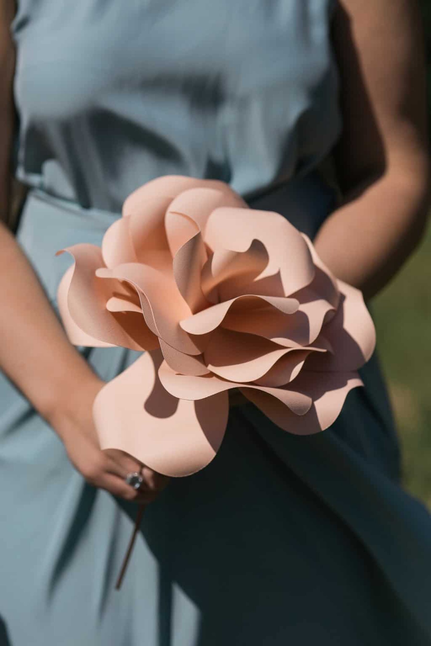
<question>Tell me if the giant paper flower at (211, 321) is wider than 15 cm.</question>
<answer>Yes.</answer>
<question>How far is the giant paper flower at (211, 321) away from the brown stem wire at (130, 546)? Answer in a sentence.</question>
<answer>The distance of the giant paper flower at (211, 321) from the brown stem wire at (130, 546) is about 25.9 cm.</answer>
